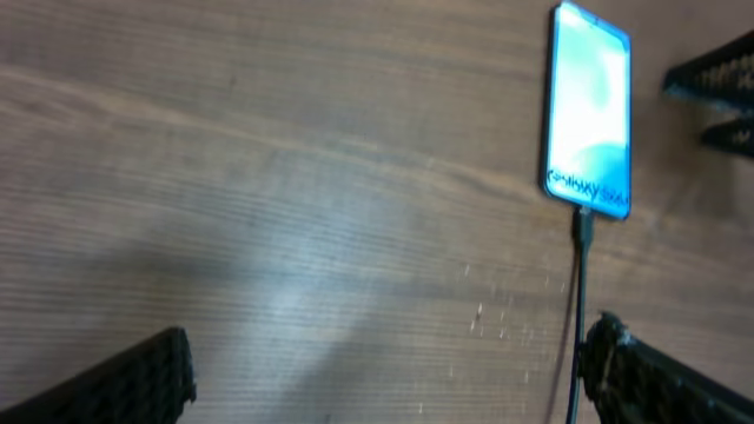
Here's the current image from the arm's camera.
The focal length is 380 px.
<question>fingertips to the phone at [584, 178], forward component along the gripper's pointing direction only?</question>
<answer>Approximately 172 millimeters</answer>
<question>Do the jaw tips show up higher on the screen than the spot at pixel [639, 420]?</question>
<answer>Yes</answer>
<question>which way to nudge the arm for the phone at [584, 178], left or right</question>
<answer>Right</answer>
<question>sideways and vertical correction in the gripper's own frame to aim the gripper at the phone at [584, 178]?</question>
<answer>Right: 141 millimeters, then down: 20 millimeters</answer>
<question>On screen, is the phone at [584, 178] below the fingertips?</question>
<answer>No</answer>
